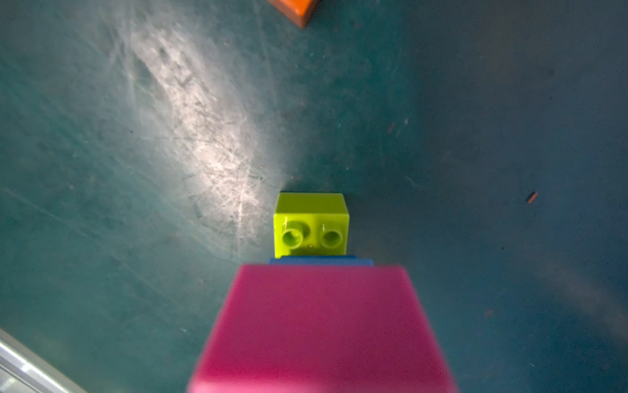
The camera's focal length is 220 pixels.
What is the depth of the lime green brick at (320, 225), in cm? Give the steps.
Physical size ≈ 3.1 cm
Edges: (273, 225), (348, 225)
Apparent size = 348 - 273 = 75 px
Depth = focal length * physical size / apparent size = 220 * 3.1 / 75 = 9.1 cm
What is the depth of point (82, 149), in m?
0.096
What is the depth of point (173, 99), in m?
0.090
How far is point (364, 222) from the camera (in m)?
0.116
